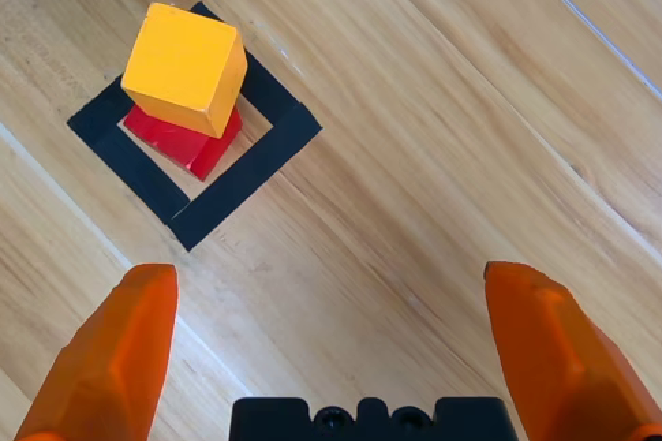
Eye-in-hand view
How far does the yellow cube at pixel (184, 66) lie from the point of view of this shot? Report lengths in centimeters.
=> 22.1 cm, roughly.
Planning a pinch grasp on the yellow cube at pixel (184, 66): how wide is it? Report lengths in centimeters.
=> 5.2 cm
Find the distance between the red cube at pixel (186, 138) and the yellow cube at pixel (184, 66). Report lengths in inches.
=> Roughly 1.8 in in a straight line.
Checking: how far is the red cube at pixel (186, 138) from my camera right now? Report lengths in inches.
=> Roughly 10.2 in.
